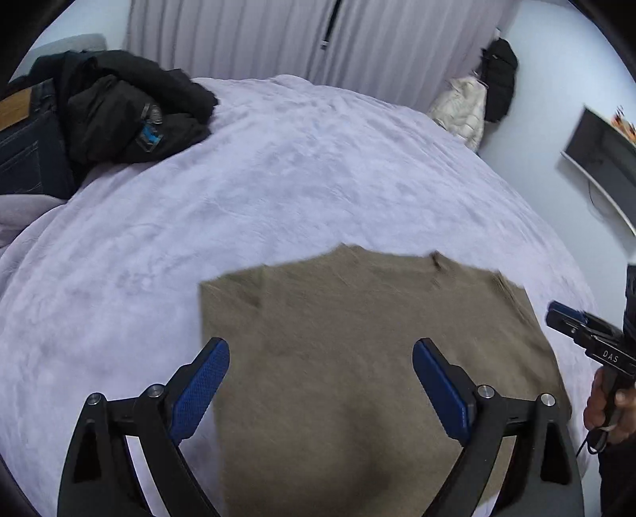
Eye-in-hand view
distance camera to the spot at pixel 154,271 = 21.7 cm
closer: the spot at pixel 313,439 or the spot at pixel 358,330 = The spot at pixel 313,439
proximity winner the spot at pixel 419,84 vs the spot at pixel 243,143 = The spot at pixel 243,143
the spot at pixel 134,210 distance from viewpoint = 26.5 cm
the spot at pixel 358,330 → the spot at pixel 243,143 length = 42.0 cm
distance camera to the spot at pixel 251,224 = 28.2 cm
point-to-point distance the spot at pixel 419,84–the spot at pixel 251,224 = 184.6 cm
